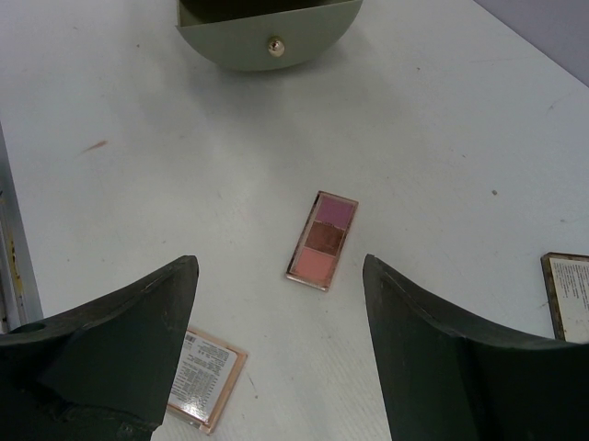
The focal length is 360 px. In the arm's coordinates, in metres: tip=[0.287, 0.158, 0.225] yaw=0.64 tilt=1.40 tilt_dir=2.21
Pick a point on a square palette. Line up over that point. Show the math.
Square palette: at (316, 257)
Going straight down, the gripper lands at: (289, 354)
Gap right in the image ≈ 0.026 m
Gap up in the image ≈ 0.093 m
Image right, in the arm's axes = (cos(yaw), sin(yaw)) = (cos(0.64), sin(0.64)) = (0.802, 0.597)
Image up, in the arm's axes = (-sin(yaw), cos(yaw)) = (-0.597, 0.802)
Move = gap right * image right + gap up * image up = 0.026 * (0.802, 0.597) + 0.093 * (-0.597, 0.802) = (-0.035, 0.090) m
Target = tip + move = (0.287, 0.158) + (-0.035, 0.090) = (0.252, 0.248) m
Distance to move = sqrt((-0.035)^2 + 0.090^2) = 0.097 m
Lined up to begin with (within 0.02 m)? 0.097 >= 0.02, so no
